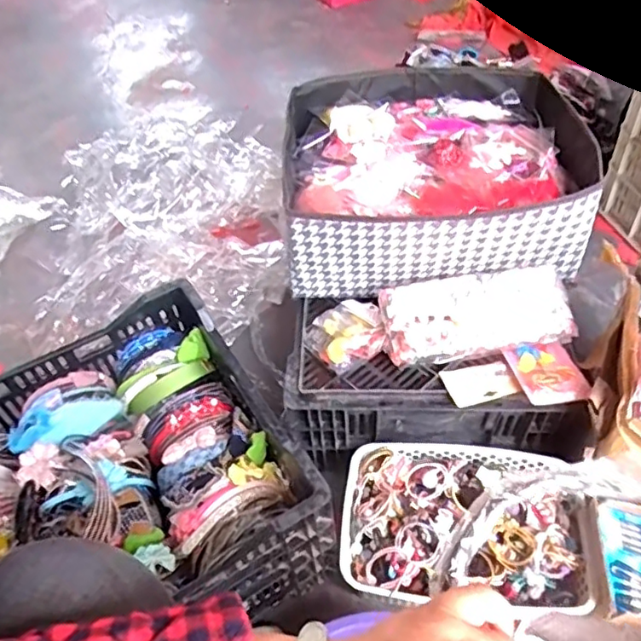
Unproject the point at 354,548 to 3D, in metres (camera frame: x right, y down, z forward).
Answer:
(0.041, 0.279, 0.712)

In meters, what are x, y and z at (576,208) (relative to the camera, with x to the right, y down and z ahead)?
(0.312, -0.136, 0.706)

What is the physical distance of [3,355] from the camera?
1100 millimetres

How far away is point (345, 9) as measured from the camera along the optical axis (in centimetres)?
201.2

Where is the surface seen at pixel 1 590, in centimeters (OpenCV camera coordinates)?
(-18.0, 15.2, 32.8)

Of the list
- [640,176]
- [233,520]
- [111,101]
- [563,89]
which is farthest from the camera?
[111,101]

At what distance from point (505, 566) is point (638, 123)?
84.1cm

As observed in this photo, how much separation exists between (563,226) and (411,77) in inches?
15.27

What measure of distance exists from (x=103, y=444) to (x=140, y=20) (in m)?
1.813

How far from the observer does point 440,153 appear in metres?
0.790

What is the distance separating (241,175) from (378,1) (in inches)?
49.96

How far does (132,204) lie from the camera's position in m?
1.216

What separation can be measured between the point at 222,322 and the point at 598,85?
110.5 cm

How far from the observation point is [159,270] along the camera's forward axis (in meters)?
1.042

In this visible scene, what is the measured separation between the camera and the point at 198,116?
1.476m

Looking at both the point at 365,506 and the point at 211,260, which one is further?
the point at 211,260

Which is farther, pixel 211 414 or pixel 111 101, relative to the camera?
pixel 111 101

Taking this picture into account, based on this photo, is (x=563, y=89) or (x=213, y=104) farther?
(x=213, y=104)

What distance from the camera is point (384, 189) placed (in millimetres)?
752

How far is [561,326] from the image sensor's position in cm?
73.6

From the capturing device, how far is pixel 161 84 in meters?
1.704

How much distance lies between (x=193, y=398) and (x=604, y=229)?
36.37 inches

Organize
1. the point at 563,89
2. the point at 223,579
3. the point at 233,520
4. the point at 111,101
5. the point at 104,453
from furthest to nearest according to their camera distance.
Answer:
the point at 111,101 > the point at 563,89 > the point at 104,453 > the point at 233,520 > the point at 223,579
